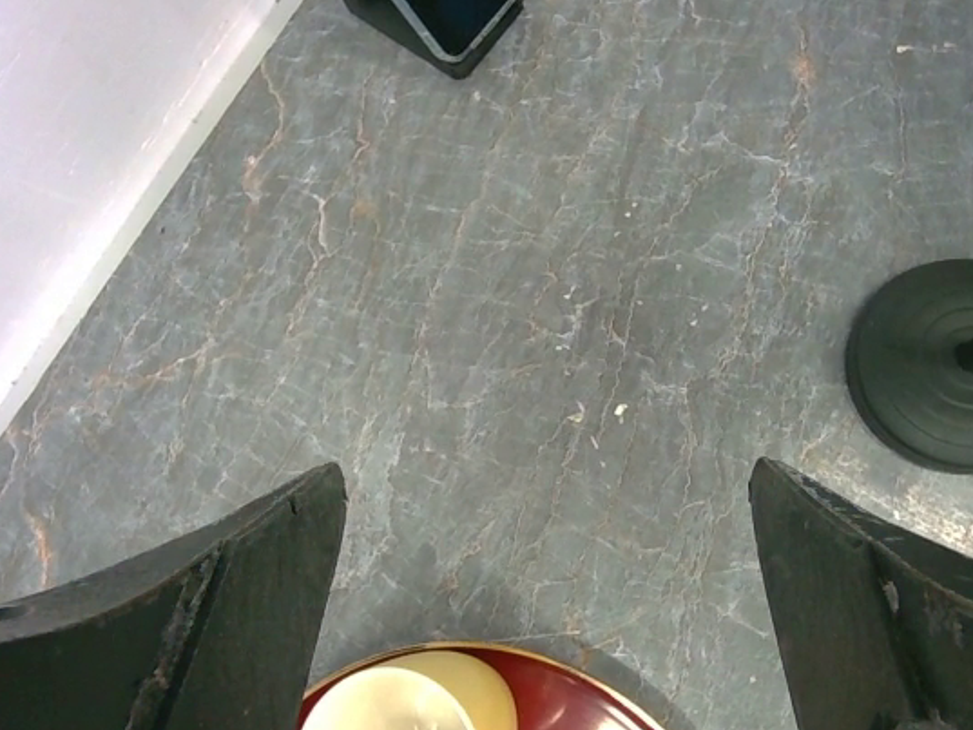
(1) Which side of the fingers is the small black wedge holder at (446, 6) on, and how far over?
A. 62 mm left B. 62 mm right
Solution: A
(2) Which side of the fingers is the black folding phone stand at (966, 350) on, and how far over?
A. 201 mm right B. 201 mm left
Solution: A
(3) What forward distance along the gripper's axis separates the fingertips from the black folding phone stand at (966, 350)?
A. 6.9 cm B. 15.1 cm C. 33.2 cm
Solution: B
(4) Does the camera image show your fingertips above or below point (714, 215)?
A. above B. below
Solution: B
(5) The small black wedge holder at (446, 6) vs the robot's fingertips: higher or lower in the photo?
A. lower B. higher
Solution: B
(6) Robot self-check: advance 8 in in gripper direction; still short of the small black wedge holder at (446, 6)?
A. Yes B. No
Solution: A
